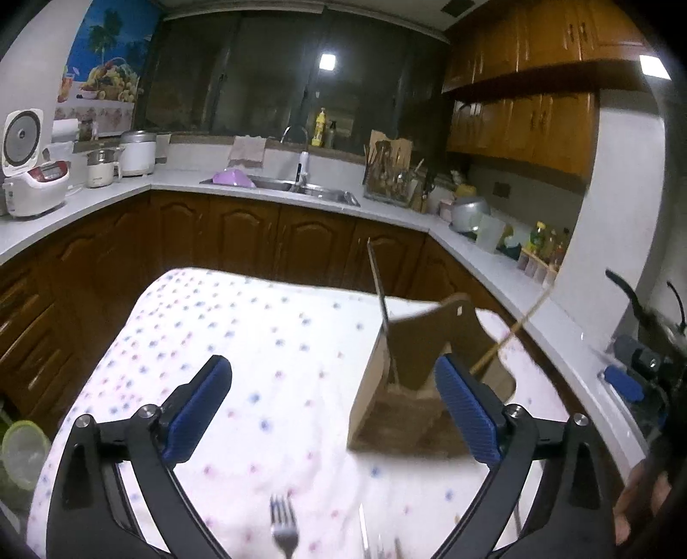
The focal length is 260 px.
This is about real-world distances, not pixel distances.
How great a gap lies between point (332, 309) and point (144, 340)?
329 millimetres

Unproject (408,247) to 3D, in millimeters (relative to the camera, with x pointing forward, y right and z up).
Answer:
(1268, 386, 172)

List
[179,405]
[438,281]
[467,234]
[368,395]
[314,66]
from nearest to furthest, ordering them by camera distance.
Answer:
[179,405], [368,395], [438,281], [467,234], [314,66]

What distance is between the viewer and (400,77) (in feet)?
4.685

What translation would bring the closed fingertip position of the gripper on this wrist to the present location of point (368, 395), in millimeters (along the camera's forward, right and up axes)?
(97, 35, -69)

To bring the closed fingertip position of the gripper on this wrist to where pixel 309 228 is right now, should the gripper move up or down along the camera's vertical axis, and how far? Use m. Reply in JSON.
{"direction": "up", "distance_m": 0.282}

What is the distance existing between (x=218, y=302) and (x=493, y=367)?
432 mm

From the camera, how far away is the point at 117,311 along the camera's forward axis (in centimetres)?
95.6

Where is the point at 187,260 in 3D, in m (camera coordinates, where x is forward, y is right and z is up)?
(1.245, -0.746, 0.114)

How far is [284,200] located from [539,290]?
3.699 feet

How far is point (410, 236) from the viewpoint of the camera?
124.2 centimetres

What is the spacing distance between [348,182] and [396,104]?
0.712 m

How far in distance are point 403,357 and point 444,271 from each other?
0.875 m

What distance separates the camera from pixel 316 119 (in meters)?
1.451

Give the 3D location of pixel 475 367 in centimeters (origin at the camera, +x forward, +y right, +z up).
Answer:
(25.4, 16.2, -9.4)

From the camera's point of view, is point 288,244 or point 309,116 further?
point 309,116

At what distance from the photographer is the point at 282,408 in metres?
0.288

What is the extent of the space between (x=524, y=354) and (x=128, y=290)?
155.6cm

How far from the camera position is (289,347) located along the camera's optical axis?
1.271ft

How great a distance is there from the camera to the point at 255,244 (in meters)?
1.229

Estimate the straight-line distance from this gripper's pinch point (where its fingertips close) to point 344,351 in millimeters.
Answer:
283

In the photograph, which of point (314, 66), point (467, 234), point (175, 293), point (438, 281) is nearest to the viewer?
point (175, 293)

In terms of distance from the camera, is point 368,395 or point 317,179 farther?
point 317,179

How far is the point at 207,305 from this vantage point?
0.427m

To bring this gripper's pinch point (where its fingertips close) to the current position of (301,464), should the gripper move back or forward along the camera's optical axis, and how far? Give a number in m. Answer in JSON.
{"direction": "forward", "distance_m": 0.097}

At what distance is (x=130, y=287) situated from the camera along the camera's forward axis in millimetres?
1053

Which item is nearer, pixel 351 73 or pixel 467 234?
pixel 467 234
